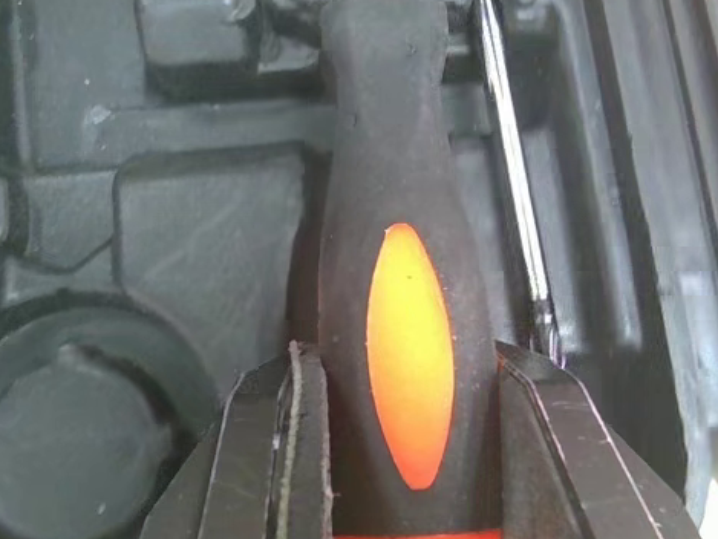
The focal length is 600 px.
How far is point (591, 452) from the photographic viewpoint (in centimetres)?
6.7

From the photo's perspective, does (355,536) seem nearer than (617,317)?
Yes

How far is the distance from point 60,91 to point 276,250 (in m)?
0.058

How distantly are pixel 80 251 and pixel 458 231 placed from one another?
7.0 centimetres

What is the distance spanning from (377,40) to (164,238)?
0.165ft

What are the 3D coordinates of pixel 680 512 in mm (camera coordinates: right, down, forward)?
(33, 25, 61)

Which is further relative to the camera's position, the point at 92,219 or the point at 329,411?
the point at 92,219

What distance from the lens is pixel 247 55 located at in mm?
124

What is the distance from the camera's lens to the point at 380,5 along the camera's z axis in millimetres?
100

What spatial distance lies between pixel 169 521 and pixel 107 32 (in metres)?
0.106

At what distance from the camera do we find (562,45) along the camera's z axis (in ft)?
0.397

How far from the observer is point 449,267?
0.283 feet

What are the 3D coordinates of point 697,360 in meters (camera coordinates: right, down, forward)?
(0.057, 0.015, 0.102)

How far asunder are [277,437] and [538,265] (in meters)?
0.066

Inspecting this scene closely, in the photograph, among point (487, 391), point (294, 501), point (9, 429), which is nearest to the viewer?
point (294, 501)

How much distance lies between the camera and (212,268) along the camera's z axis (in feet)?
0.360

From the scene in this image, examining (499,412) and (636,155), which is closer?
(499,412)

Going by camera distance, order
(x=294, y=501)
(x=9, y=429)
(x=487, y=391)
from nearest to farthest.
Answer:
(x=294, y=501) → (x=487, y=391) → (x=9, y=429)

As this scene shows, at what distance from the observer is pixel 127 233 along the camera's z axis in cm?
11.0

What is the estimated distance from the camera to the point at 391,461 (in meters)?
0.080

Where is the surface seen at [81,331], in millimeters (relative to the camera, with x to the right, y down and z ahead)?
(-49, 11, 108)

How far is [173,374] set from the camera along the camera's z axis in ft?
0.351
